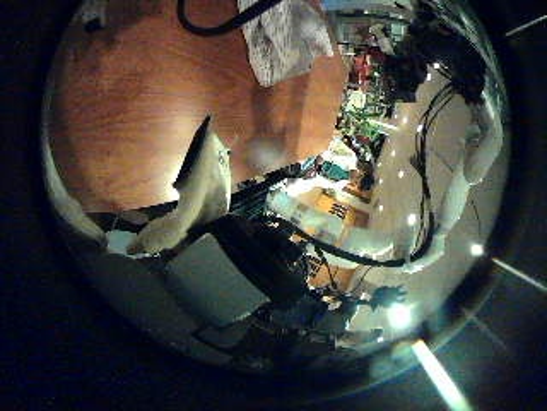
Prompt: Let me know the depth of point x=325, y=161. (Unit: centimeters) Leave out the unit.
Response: 129.9

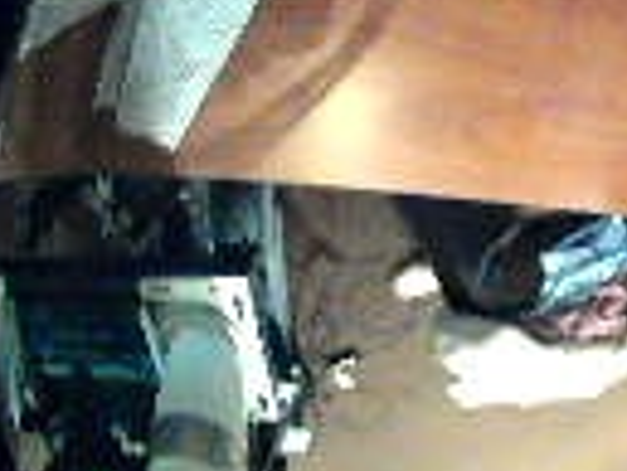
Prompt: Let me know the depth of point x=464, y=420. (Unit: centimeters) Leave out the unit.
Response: 156.1

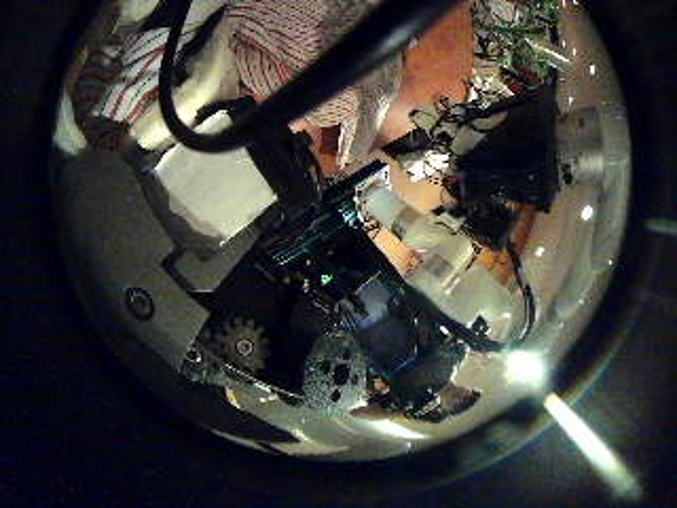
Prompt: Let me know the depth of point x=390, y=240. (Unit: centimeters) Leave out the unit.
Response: 277.0

